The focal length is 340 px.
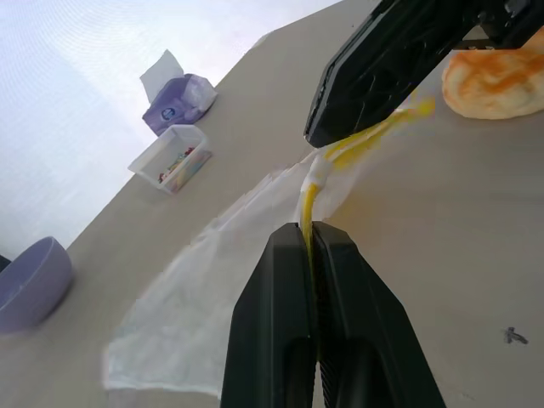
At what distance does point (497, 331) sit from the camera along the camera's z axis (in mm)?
170

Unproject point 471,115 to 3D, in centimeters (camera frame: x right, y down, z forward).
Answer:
(16.1, -7.5, 27.8)

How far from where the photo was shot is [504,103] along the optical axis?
25.8 cm

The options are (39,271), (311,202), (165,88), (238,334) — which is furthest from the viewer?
(165,88)

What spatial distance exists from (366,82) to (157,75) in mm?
765

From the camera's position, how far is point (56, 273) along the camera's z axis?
52.9cm

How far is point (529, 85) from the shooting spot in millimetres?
245

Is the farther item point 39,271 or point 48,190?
point 48,190

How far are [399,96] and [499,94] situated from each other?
18.5 centimetres

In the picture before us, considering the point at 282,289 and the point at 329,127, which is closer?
the point at 282,289

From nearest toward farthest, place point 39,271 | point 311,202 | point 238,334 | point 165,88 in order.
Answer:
point 238,334 → point 311,202 → point 39,271 → point 165,88

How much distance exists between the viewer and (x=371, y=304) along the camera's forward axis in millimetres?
64

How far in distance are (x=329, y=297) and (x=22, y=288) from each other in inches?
22.62

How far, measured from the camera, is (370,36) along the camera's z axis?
0.112 meters

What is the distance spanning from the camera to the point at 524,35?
12.4cm

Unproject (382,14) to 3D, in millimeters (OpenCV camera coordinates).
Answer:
(35, -63, 111)

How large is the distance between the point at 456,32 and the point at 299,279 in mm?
103

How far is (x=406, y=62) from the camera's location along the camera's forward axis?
4.64 inches

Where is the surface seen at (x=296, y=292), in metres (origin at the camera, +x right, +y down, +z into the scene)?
(0.004, 0.017, 0.066)

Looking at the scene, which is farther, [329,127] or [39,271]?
[39,271]

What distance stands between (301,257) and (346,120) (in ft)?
0.230

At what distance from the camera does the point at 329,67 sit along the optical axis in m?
0.123

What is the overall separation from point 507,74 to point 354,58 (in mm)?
202
